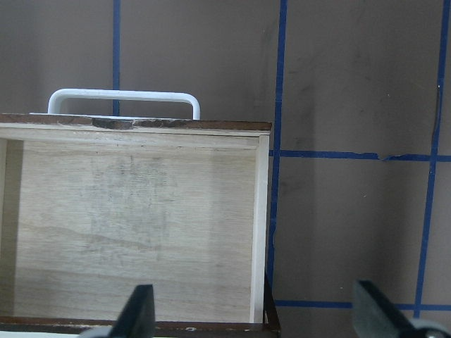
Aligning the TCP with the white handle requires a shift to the left.
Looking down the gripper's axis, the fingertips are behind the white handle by 7.9 in.
